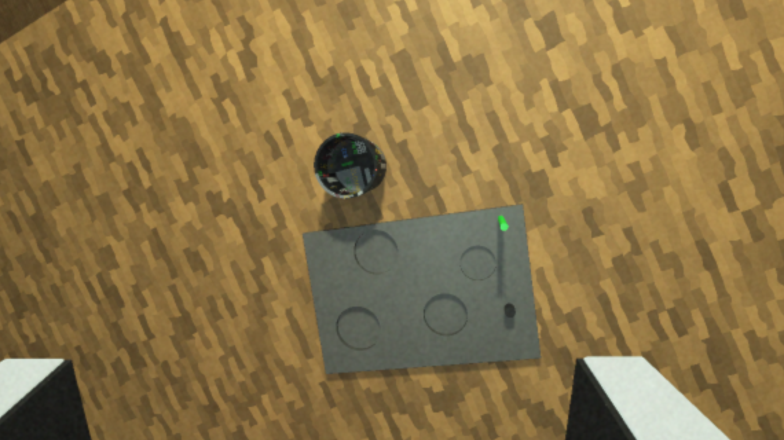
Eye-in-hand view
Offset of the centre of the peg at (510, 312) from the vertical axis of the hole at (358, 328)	14.3 centimetres
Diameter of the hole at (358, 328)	4.4 centimetres
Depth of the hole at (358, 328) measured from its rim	0.7 centimetres
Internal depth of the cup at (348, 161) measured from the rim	4.6 centimetres
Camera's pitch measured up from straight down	12 degrees
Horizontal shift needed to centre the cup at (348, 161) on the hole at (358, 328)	15.4 centimetres
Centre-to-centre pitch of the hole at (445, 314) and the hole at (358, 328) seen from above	8.5 centimetres
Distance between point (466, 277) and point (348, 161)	15.1 centimetres
